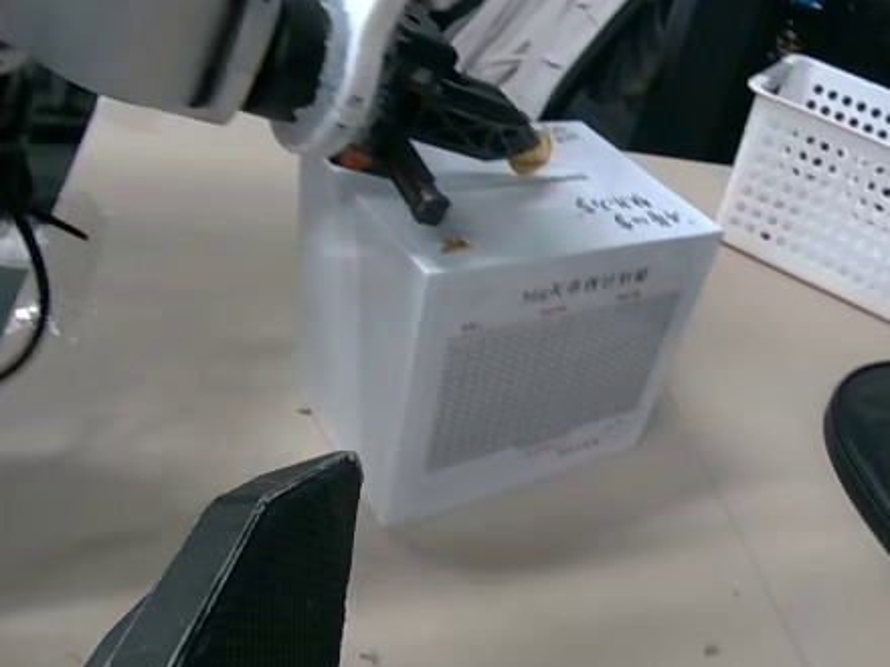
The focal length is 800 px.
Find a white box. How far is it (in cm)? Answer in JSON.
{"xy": [484, 352], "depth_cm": 33.0}
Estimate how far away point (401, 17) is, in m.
0.266
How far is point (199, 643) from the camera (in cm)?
6.2
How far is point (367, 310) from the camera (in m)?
0.328
